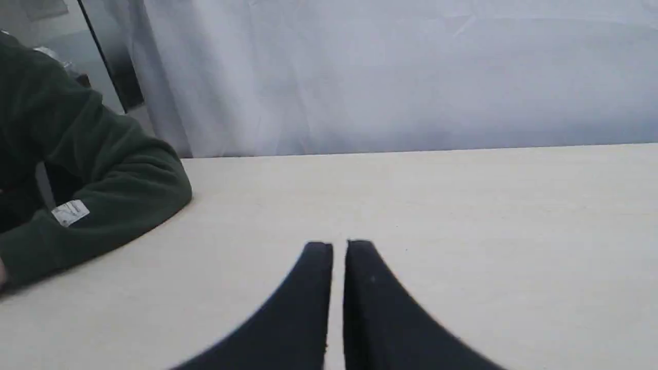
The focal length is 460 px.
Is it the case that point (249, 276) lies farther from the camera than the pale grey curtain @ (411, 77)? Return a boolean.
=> False
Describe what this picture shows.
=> A pale, empty tabletop with a light grey curtain behind it, a dark green sleeve resting on the left side, and two dark gripper fingers at the bottom edge.
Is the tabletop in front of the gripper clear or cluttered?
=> The tabletop in front of the gripper is clear.
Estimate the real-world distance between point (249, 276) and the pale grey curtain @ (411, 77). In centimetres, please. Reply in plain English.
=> Best guess: 40.0cm.
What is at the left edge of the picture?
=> It is a person's arm in a dark green sleeve.
